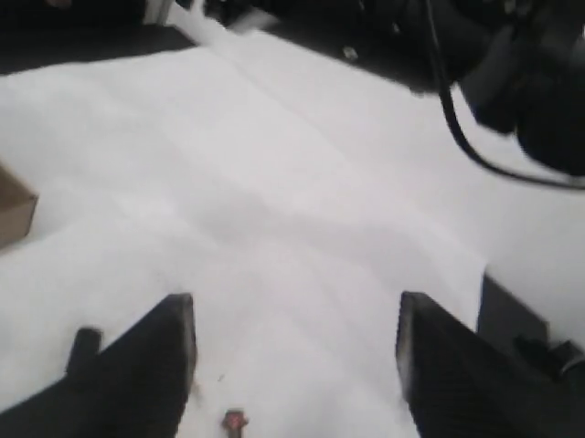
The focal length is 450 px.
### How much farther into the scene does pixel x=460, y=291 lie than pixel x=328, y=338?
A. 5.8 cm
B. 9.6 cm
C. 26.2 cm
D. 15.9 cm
D. 15.9 cm

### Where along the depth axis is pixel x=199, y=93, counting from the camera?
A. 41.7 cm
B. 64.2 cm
B. 64.2 cm

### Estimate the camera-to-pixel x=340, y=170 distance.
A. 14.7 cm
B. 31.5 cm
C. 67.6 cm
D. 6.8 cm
C. 67.6 cm

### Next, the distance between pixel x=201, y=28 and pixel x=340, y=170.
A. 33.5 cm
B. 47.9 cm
A. 33.5 cm

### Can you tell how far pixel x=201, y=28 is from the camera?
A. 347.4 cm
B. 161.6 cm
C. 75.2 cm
C. 75.2 cm

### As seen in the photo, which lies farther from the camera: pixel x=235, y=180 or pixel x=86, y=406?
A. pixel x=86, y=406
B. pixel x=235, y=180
B. pixel x=235, y=180

